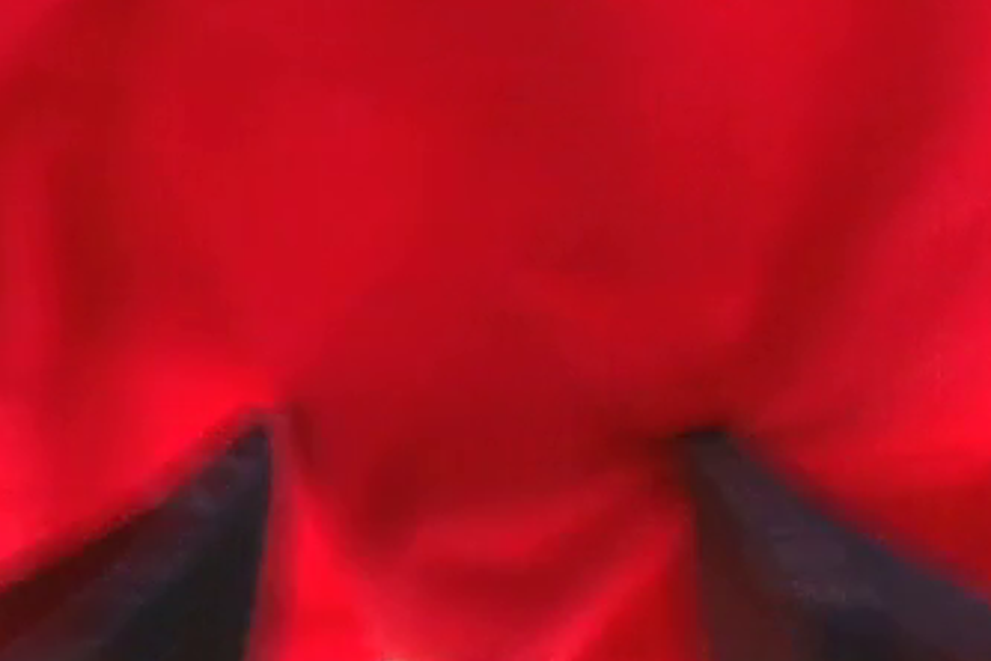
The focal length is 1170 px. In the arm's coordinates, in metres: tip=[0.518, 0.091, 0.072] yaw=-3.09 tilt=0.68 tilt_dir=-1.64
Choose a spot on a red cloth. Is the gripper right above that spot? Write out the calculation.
Red cloth: at (501, 34)
Spot straight below the gripper: (488, 444)
Offset right in the picture ≈ 0.001 m
Offset up in the picture ≈ 0.050 m
Picture right, in the arm's axes = (cos(yaw), sin(yaw)) = (cos(-3.09), sin(-3.09)) = (-0.999, -0.052)
Picture up, in the arm's axes = (-sin(yaw), cos(yaw)) = (0.052, -0.999)
Move = offset right × picture right + offset up × picture up = 0.001 × (-0.999, -0.052) + 0.050 × (0.052, -0.999) = (0.002, -0.050) m
New position = tip + move = (0.518, 0.091) + (0.002, -0.050) = (0.520, 0.041) m
Distance to move = √(0.002² + (-0.050)²) = 0.050 m
Lined up (within 0.02 m)? 0.050 ≥ 0.02, so no
